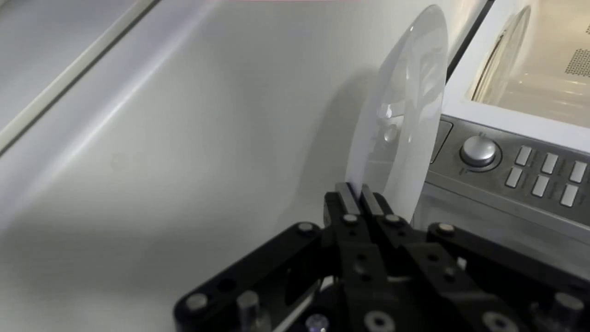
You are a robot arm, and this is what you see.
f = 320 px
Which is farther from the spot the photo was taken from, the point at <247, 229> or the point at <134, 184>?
That would be the point at <247, 229>.
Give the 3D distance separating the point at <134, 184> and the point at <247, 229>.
Close to 8.7cm.
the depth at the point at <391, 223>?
About 12.5cm.
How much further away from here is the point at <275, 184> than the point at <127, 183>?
My estimate is 8.1cm.
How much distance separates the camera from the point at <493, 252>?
10.6cm.
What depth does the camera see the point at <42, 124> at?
Roughly 11.9cm from the viewpoint.
